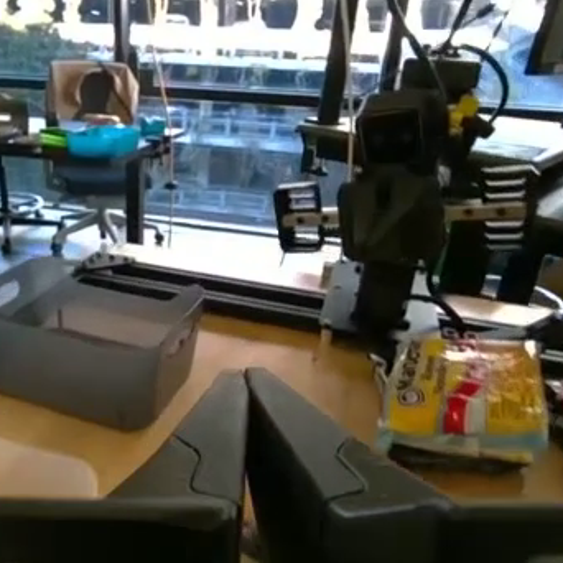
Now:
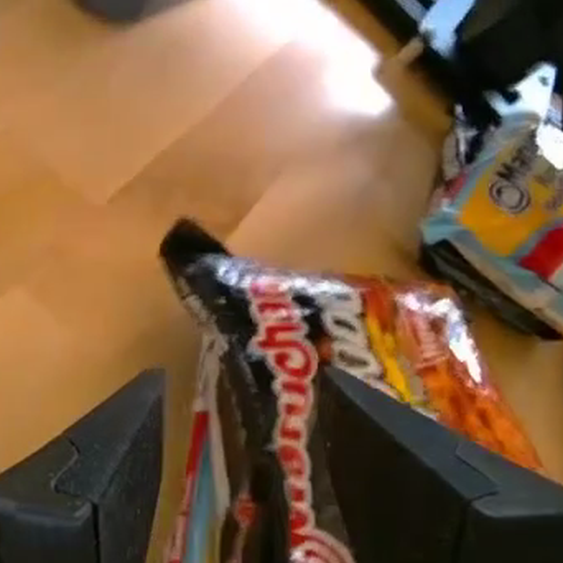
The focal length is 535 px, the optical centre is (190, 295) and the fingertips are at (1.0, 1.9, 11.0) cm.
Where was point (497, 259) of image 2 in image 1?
[430, 437]
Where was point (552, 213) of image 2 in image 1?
[441, 392]
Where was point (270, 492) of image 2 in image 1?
out of view
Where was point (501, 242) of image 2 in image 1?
[423, 426]
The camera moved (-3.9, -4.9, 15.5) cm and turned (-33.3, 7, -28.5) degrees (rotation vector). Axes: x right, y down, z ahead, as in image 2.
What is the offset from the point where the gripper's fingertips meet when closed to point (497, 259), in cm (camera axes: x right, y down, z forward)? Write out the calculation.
Same point in image 1: (430, 437)
Lens distortion: small
With the camera's turn undone = (430, 437) rotated by (33.3, -7, 28.5) degrees = (335, 208)
Disparity in x = 335 − 497 = -162 px
Pixels from centre = 335 − 190 = 145 px
Depth = (focal length × move right − pixels from centre × move ahead) ÷ disparity = (535 × (-3.9) − 145 × 15.5) ÷ (-162) = (-2086.5 − 2247.5) ÷ (-162) = -4334 ÷ (-162) = 26.8 cm
Right of the camera = (x − centre x) × depth ÷ focal length = (497 − 190) × 26.8 ÷ 535 = 15.4 cm
Down from the camera = (y − centre y) × depth ÷ focal length = (259 − 295) × 26.8 ÷ 535 = -1.8 cm
Offset = (right, down, depth) − fingertips = (15.4, -1.8, 26.8) − (1.0, 1.9, 11.0) = (14.4, -3.7, 15.8) cm
Between the fingers? no
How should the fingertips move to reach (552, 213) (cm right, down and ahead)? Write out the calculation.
Same point in image 1: (441, 392)
Lens distortion: small
With the camera's turn undone = (441, 392) rotated by (33.3, -7, 28.5) degrees = (370, 178)
Disparity in x = 370 − 552 = -182 px
Pixels from centre = 370 − 190 = 180 px
Depth = (focal length × move right − pixels from centre × move ahead) ÷ disparity = (535 × (-3.9) − 180 × 15.5) ÷ (-182) = (-2086.5 − 2790) ÷ (-182) = -4876.5 ÷ (-182) = 26.8 cm
Right of the camera ≈ 18.3 cm
Down from the camera ≈ -4.2 cm
Offset = (right, down, depth) − fingertips = (18.3, -4.2, 26.8) − (1.0, 1.9, 11.0) = (17.3, -6.1, 15.8) cm
Between the fingers? no
